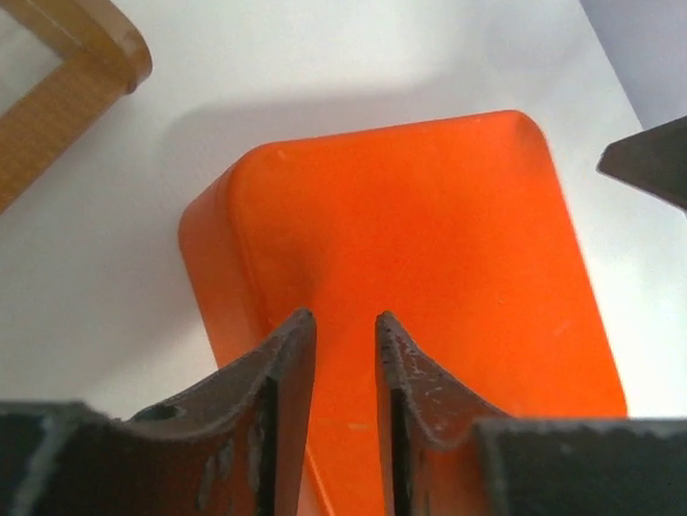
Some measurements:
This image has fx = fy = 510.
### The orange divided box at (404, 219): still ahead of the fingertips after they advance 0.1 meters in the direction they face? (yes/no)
no

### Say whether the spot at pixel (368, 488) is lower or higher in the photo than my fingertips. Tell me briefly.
In the photo, the spot at pixel (368, 488) appears lower than the fingertips.

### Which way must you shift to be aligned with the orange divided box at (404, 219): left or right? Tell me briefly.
Relative to the end effector, the orange divided box at (404, 219) falls on the right.

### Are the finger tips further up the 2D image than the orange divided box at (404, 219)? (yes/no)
No.

